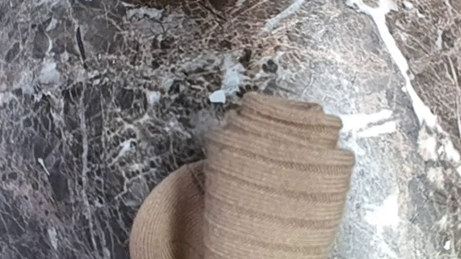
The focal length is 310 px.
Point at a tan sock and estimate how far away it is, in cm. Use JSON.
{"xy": [278, 172], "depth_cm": 6.4}
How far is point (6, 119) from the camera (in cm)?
10.6
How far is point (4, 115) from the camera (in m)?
0.11
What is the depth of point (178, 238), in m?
0.09
